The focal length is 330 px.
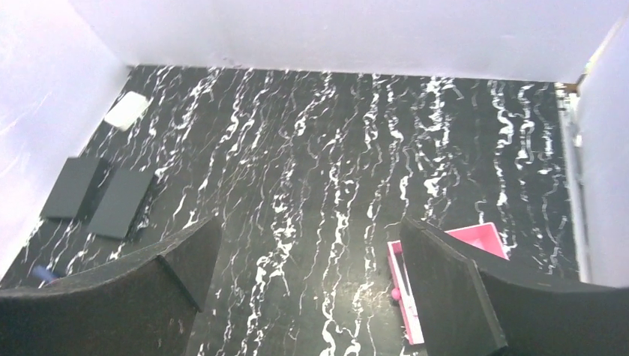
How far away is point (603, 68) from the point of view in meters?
0.597

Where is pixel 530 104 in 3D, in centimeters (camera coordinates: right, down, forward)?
(45.6, -15.5, 68.3)

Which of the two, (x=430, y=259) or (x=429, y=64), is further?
(x=429, y=64)

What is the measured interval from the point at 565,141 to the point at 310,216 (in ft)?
1.713

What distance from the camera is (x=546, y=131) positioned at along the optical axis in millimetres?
646

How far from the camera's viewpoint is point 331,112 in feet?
2.502

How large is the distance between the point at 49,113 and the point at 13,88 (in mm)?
90

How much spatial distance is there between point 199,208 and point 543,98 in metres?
0.771

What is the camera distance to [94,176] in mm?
762

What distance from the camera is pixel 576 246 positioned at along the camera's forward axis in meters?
0.538

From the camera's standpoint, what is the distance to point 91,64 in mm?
898

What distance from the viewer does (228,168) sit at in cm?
73.6

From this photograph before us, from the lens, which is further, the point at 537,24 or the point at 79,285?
the point at 537,24

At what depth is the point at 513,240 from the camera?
1.834 feet

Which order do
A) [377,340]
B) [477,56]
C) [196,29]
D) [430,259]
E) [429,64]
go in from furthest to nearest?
[196,29], [429,64], [477,56], [377,340], [430,259]

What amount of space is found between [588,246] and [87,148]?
1.114 m

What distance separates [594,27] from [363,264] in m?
0.600

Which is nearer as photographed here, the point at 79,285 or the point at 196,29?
the point at 79,285

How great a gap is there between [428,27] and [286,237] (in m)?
0.516

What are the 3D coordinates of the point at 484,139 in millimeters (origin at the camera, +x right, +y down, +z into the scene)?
(348, -78, 662)

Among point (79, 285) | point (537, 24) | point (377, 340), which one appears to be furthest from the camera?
point (537, 24)

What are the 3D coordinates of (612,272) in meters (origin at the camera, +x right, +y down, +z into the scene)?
(0.449, 0.143, 0.485)

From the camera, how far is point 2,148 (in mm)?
714
